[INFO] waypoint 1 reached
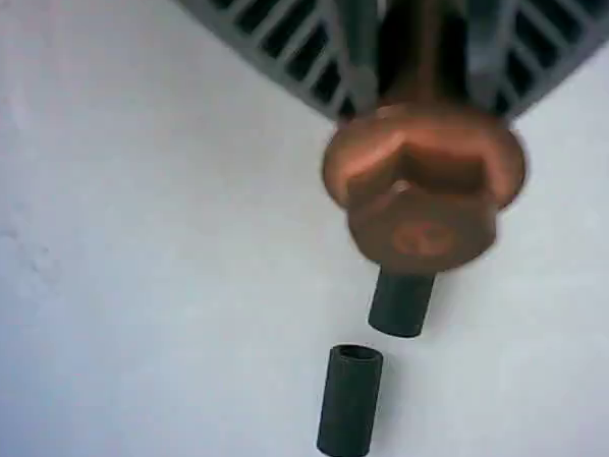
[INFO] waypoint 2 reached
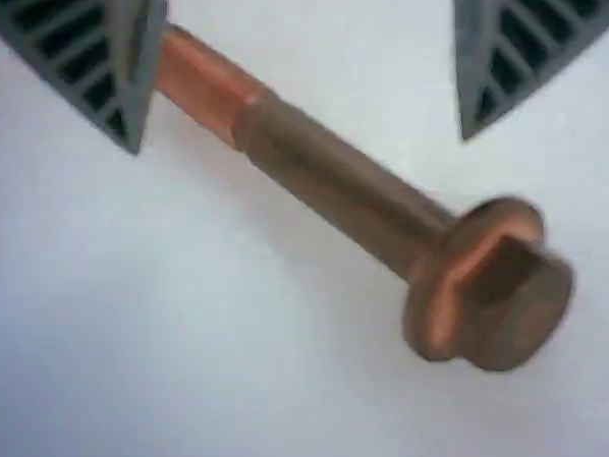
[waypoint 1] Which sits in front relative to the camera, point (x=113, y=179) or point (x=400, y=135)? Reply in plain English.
Point (x=400, y=135) is closer to the camera.

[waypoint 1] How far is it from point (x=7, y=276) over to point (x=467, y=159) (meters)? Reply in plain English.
That's roughly 0.294m.

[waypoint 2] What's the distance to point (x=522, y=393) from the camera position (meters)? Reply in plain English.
0.174m, roughly.

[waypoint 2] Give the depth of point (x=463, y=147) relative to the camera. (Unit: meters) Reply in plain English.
I'd say 0.130m.

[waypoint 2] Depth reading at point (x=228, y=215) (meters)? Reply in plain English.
Its depth is about 0.134m.

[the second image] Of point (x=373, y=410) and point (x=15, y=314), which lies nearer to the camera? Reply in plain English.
Point (x=15, y=314) is closer.

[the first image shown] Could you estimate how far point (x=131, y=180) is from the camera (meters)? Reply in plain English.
That's 0.299m.

